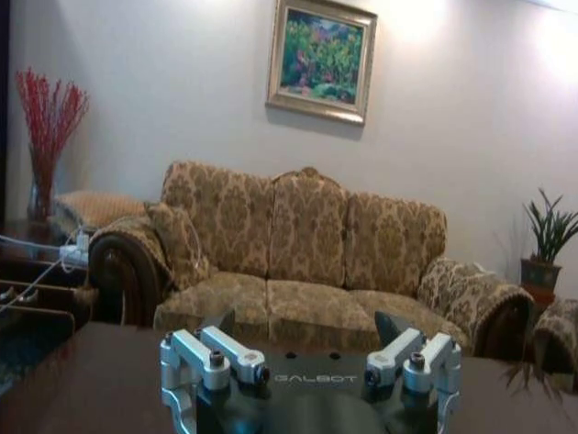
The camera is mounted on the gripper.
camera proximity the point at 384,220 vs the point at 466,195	the point at 384,220
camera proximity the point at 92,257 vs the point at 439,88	the point at 92,257
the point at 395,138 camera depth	2.36 metres
